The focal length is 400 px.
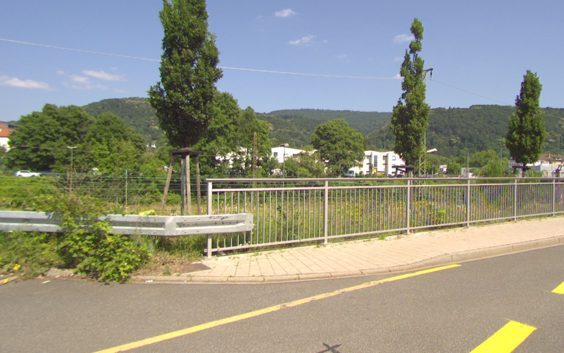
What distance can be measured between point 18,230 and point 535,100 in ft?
57.0

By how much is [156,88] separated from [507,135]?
14159 mm

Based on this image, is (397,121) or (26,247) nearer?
(26,247)

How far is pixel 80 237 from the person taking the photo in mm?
6076

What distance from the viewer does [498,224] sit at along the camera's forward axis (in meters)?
9.97

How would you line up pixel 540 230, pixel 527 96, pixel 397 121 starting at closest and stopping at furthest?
pixel 540 230 < pixel 397 121 < pixel 527 96

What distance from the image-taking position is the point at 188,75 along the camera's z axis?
27.2 feet

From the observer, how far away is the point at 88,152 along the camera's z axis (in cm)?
8009

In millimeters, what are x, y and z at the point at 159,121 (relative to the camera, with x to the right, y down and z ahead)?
(-2629, -1132, 8604)

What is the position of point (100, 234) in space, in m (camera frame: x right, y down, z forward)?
(-2.69, 0.83, 6.02)

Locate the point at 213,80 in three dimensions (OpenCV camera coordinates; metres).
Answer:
(-1.47, -1.98, 8.51)

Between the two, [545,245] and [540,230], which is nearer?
[545,245]

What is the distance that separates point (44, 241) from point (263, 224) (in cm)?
371

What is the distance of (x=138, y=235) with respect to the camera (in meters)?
6.28

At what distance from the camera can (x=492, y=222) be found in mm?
11284

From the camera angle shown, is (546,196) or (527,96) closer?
(546,196)

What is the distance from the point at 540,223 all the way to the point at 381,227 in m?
4.82

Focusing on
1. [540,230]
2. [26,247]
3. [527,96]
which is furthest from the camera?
[527,96]

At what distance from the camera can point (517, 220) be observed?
11628 mm

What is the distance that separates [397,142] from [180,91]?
717cm

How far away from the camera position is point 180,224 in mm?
6489

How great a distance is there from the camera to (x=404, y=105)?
1226cm

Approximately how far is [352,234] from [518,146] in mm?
11117
